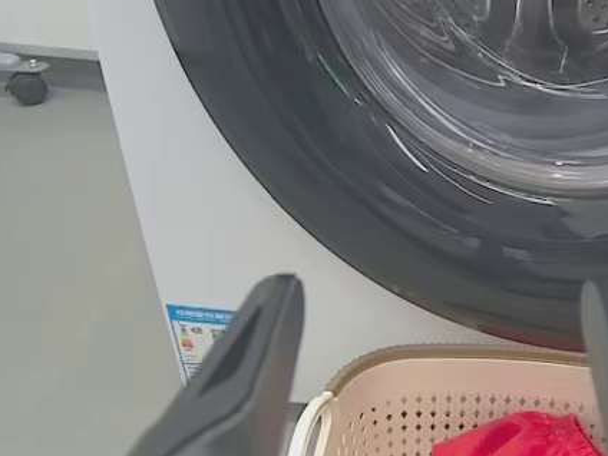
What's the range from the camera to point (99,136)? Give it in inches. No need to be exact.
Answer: 47 in
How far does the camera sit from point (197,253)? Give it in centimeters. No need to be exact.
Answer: 58 cm
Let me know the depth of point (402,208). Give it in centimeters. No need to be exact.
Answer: 47 cm
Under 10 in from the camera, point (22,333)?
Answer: no
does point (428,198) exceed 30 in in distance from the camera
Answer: no
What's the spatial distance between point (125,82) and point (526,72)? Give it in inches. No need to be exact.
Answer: 11 in
